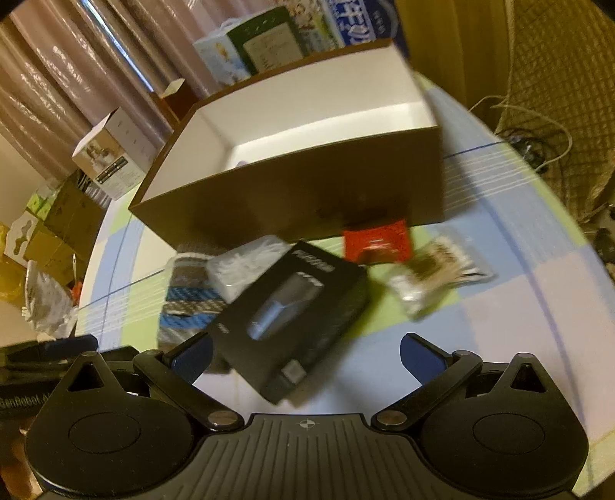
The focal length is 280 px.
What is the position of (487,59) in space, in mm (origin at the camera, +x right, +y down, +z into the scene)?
(541, -620, 565)

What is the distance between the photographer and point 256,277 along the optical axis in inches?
10.26

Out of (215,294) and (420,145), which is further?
(215,294)

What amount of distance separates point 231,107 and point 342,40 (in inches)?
10.94

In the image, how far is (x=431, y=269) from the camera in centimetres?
22.1

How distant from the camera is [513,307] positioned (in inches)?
7.86

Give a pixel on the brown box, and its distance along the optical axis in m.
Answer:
(300, 192), 0.254 m

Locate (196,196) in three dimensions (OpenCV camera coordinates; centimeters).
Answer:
(-11.0, -6.9, 26.6)

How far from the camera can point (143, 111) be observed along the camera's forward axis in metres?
1.18

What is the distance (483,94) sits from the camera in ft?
2.18

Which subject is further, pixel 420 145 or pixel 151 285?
pixel 151 285

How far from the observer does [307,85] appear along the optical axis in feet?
1.23

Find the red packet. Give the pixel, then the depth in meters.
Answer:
[377, 242], 0.257 meters

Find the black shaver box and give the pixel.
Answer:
(291, 312)

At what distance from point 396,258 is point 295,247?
9.3 cm

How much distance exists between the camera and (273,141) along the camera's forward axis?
45.3 centimetres

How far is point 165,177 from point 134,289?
191 millimetres

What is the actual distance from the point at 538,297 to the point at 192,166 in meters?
0.48

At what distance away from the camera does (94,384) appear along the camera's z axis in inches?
2.59

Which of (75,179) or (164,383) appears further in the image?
(75,179)
